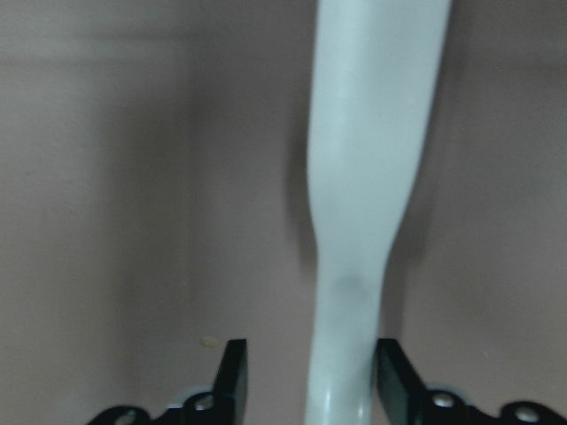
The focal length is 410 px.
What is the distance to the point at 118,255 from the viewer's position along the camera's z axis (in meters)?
0.214

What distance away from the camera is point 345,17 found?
0.126 metres

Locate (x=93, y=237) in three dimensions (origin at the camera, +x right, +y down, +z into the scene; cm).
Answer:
(-9.9, 1.2, 21.2)

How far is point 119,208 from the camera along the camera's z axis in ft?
0.676

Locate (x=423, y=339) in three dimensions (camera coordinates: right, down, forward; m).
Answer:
(0.074, 0.067, 0.221)

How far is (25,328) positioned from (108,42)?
0.541 feet

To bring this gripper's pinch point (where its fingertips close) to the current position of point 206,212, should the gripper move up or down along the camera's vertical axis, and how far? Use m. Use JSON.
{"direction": "up", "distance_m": 0.059}

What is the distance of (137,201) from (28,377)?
135 mm

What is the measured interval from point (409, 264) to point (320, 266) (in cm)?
7.3

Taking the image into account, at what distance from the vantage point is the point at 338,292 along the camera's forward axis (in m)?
0.149

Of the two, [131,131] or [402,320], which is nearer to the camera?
[131,131]

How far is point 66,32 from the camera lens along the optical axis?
181 millimetres

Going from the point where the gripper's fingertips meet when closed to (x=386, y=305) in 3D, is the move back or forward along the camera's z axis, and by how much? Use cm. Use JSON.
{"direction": "forward", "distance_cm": 5.4}

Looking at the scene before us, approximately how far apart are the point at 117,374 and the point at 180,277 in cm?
7.7

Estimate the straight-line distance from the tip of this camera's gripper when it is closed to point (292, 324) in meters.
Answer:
0.062

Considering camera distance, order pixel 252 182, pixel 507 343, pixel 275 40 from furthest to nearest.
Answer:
pixel 507 343 → pixel 252 182 → pixel 275 40

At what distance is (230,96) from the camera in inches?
7.34

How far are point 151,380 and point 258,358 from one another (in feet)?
0.214

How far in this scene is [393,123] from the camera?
134mm

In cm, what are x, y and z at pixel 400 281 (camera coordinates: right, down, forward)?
(5.8, 3.4, 21.0)

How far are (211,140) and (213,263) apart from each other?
0.064 meters

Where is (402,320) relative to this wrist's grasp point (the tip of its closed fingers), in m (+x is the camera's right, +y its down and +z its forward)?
(0.049, -0.001, 0.057)

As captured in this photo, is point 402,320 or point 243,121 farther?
point 402,320

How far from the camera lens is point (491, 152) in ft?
0.616

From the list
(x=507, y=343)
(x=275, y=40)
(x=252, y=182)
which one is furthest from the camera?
(x=507, y=343)

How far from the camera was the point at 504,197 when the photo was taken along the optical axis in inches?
7.65
